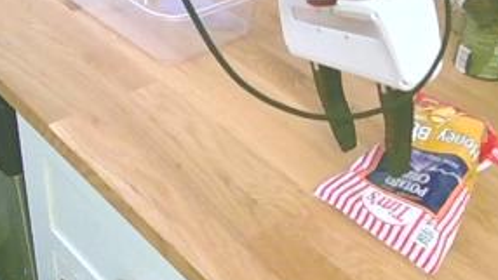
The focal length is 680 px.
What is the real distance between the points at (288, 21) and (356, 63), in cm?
11.5
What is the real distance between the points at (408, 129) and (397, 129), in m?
0.012
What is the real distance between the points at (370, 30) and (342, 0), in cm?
3.2
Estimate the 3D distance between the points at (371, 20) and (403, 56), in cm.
4.3
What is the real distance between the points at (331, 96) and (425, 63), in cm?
15.1
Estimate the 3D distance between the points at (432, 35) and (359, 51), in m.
0.066
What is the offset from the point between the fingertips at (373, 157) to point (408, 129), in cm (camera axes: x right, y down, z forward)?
1.8, -2.7, -6.1
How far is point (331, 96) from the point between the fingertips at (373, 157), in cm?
7.1
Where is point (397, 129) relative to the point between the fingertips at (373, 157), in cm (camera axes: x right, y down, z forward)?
0.8, -2.7, -6.7
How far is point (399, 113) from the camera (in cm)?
57.3
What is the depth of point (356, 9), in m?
0.528
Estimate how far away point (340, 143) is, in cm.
67.6
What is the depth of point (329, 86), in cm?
65.4
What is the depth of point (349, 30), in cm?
56.5
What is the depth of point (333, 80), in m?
0.654
